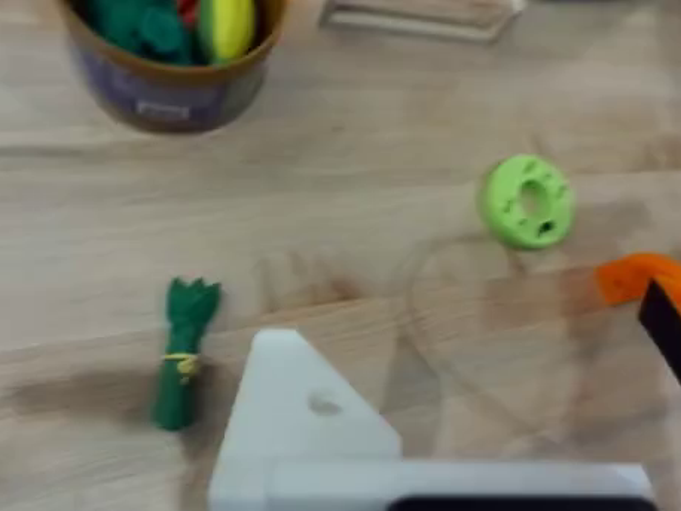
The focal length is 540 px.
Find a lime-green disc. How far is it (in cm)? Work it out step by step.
Position in the image: (527, 196)
Edge pixels: (526, 155), (526, 247)
Size in the image = 247 − 155 = 92 px
Physical size ≈ 8.9 cm
Distance = focal length × physical size ÷ size in the image = 540 × 8.9 ÷ 92 = 52.2 cm
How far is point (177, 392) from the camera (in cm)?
34.6
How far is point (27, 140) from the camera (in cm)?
36.9
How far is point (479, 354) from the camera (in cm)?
46.3
